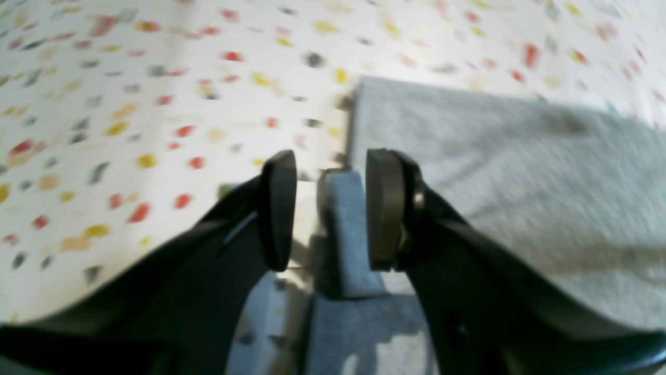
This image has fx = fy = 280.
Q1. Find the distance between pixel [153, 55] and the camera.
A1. About 0.197 metres.

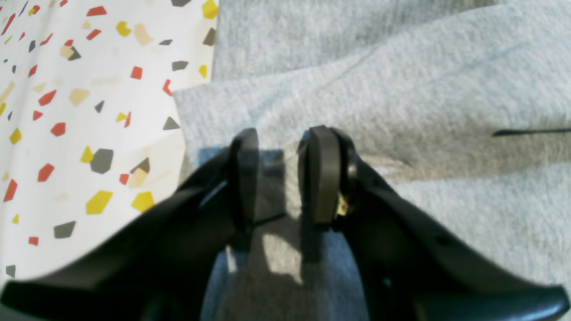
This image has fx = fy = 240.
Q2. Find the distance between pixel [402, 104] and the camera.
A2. About 0.112 metres.

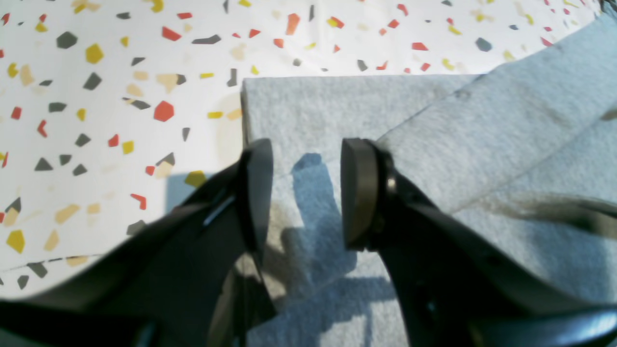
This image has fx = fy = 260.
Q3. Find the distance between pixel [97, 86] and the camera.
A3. About 0.162 metres.

